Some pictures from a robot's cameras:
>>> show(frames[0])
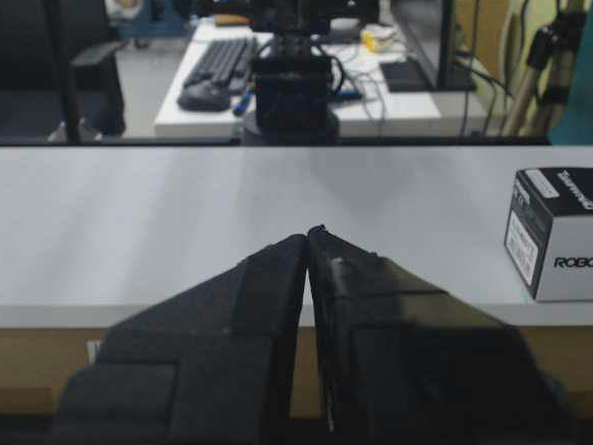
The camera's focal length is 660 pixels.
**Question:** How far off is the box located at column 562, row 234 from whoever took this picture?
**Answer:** Around 34.2 cm.

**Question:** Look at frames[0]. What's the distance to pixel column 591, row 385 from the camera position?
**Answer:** It's about 41.6 cm away.

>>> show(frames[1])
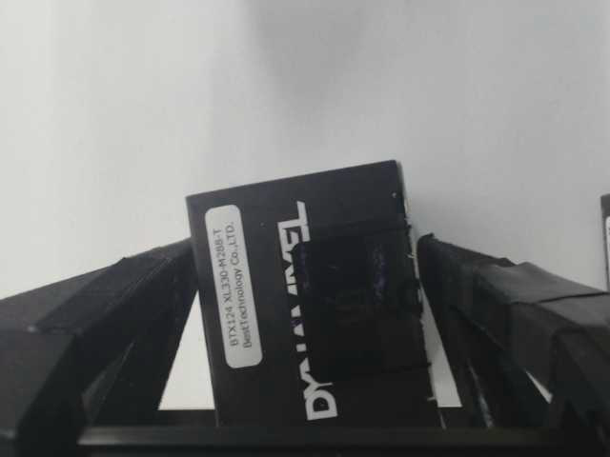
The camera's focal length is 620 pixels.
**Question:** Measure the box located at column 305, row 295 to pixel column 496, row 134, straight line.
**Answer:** 8.5 cm or so.

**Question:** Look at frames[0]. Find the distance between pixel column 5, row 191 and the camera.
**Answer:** Around 48.5 cm.

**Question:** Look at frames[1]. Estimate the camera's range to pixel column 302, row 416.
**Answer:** 13.0 cm from the camera.

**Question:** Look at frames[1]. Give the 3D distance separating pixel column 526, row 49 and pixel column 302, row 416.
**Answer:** It's about 12.3 cm.

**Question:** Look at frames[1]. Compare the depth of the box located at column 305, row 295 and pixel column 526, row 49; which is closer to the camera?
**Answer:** Should be the box located at column 305, row 295.

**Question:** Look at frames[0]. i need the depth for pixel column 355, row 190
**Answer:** I'd estimate 48.0 cm.

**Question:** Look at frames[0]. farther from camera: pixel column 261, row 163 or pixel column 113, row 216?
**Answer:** Pixel column 261, row 163 is further.

